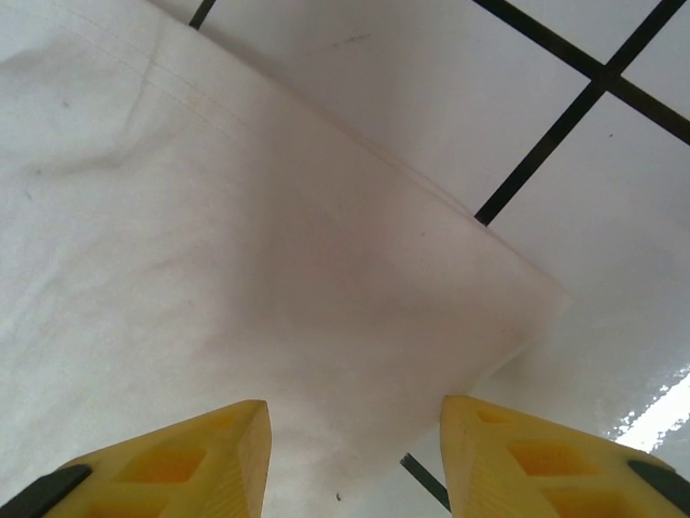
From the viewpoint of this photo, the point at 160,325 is 13.3 cm away.
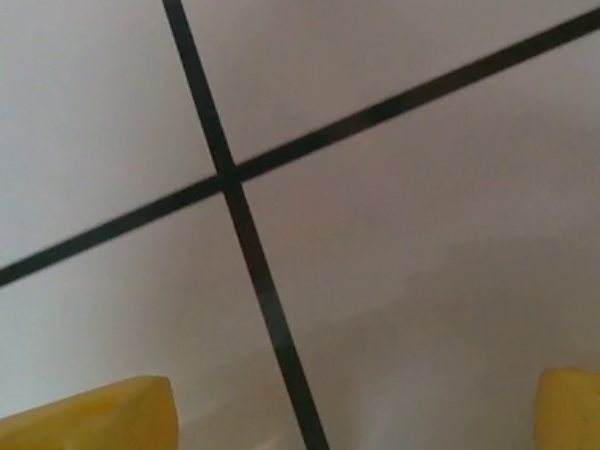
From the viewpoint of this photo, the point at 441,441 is 9.9 cm away.
